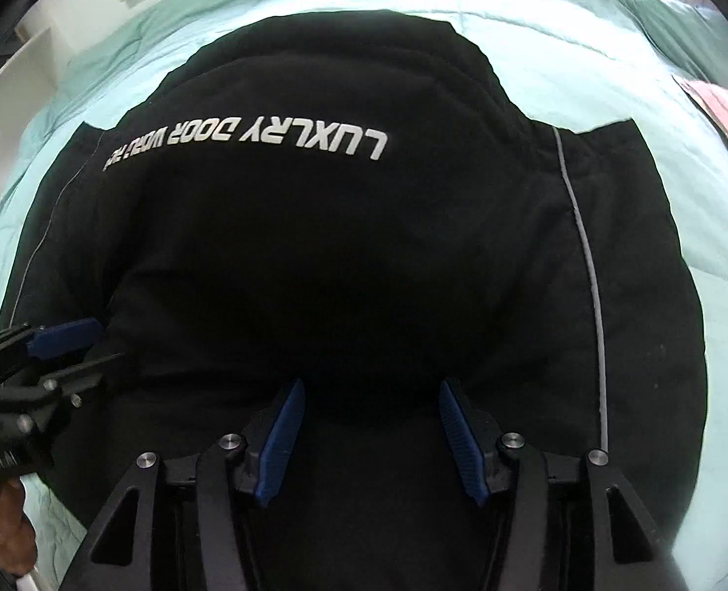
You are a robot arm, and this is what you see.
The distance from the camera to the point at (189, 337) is 11.1 centimetres.
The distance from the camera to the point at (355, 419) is 11.4 centimetres.
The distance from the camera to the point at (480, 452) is 7.0 centimetres.
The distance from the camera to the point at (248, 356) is 11.3 centimetres.
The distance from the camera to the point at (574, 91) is 18.1 centimetres.
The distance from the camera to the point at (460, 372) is 11.5 centimetres.
